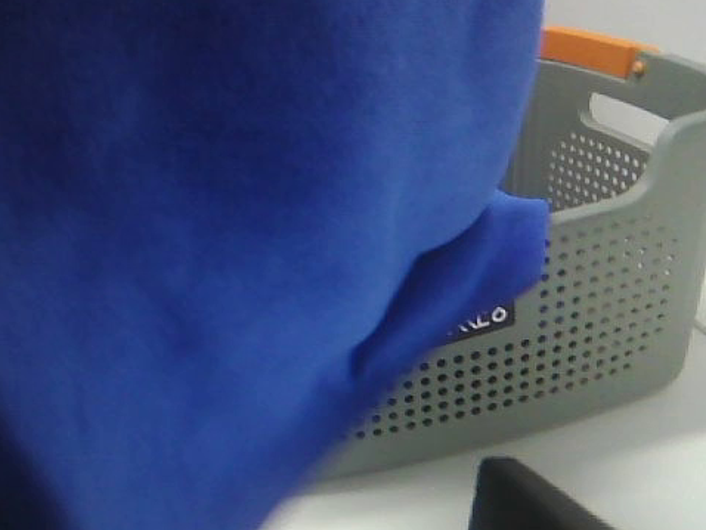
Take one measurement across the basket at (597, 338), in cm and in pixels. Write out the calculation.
Real size ≈ 23.7 cm
Edge pixels: (490, 443), (683, 61)
Size in the image = sqrt((683 - 490)^2 + (443 - 61)^2) = 428 px
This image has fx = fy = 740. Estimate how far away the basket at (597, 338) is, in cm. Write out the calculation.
Depth = focal length * real size / size in the image = 740 * 23.7 / 428 = 41.0 cm
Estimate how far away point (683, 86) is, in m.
0.405
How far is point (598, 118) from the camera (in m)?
0.497
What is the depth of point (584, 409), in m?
0.453
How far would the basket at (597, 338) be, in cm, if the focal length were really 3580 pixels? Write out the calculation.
Depth = focal length * real size / size in the image = 3580 * 23.7 / 428 = 198.2 cm
